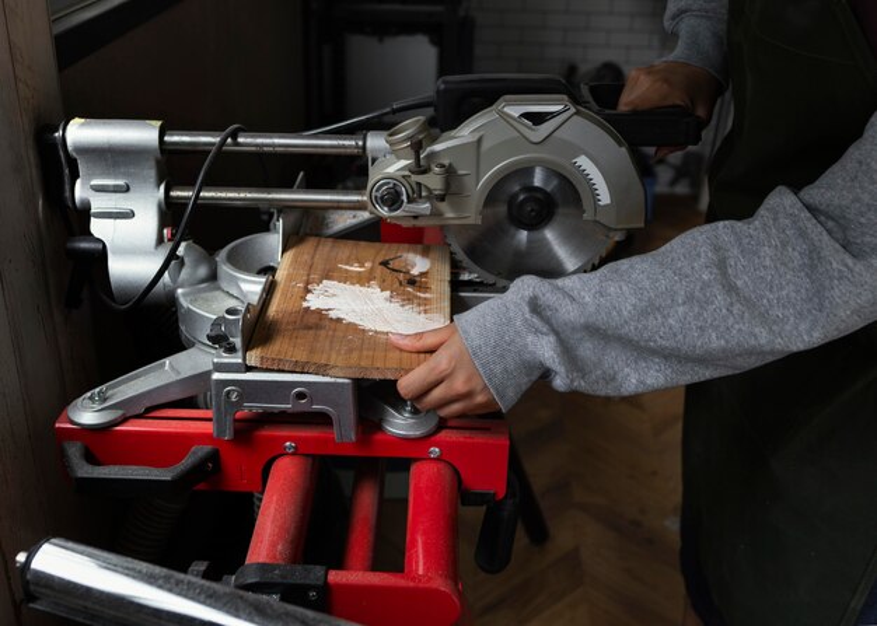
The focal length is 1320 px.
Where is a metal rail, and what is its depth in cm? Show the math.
Location: (273, 198)
Endpoints: (167, 195), (367, 200)
Apparent span = sqrt((367 - 167)^2 + (200 - 195)^2) = 200 px
Actual span: about 25.3 cm
Depth = focal length * actual span / apparent span = 1320 * 25.3 / 200 = 167.0 cm
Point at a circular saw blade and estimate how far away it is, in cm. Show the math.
Location: (530, 230)
Endpoints: (447, 240), (604, 227)
Apparent span = sqrt((604 - 447)^2 + (240 - 227)^2) = 158 px
Actual span: about 20.2 cm
Depth = focal length * actual span / apparent span = 1320 * 20.2 / 158 = 168.8 cm
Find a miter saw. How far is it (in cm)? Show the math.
Location: (416, 177)
Endpoints: (114, 289), (696, 132)
Apparent span = sqrt((696 - 114)^2 + (289 - 132)^2) = 603 px
Actual span: about 75.0 cm
Depth = focal length * actual span / apparent span = 1320 * 75.0 / 603 = 164.2 cm
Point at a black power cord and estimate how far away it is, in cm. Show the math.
Location: (180, 228)
Endpoints: (125, 310), (238, 123)
Apparent span = sqrt((238 - 125)^2 + (310 - 123)^2) = 218 px
Actual span: about 27.1 cm
Depth = focal length * actual span / apparent span = 1320 * 27.1 / 218 = 164.1 cm
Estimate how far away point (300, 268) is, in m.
1.700
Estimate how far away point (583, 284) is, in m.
1.507
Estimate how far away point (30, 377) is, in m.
1.571
